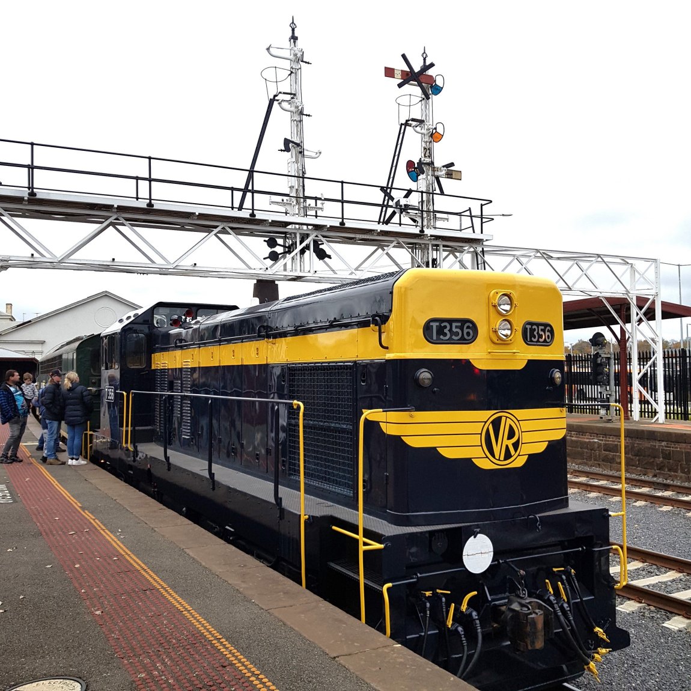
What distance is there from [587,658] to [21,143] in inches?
403

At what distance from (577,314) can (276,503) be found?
13.3 m

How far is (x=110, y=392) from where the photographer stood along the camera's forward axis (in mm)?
9234

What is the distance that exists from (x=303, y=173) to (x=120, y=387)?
7.19 metres

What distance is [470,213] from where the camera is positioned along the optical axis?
1342 cm

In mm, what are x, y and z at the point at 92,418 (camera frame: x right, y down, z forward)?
(-4537, 1308, 11227)

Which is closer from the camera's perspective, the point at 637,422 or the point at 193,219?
the point at 193,219

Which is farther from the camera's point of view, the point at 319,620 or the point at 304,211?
the point at 304,211

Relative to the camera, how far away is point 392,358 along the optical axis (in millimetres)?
3838

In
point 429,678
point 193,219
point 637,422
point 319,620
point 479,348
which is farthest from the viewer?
point 637,422

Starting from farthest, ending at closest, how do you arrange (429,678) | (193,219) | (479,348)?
(193,219)
(479,348)
(429,678)

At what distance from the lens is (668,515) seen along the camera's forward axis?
8.38 metres

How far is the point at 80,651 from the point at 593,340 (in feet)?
32.4

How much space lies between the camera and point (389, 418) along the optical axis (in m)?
3.88

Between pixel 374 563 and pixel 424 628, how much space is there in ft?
1.41

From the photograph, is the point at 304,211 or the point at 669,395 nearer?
the point at 304,211

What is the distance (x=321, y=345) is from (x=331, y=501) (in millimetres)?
1142

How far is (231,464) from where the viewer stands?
6191mm

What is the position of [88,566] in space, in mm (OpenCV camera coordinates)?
(-1804, 1555, 4402)

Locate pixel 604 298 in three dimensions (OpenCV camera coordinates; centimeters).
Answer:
(609, -111, 1473)

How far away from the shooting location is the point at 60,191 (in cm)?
993

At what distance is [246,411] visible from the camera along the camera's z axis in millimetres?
5941

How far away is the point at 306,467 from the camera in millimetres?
4965
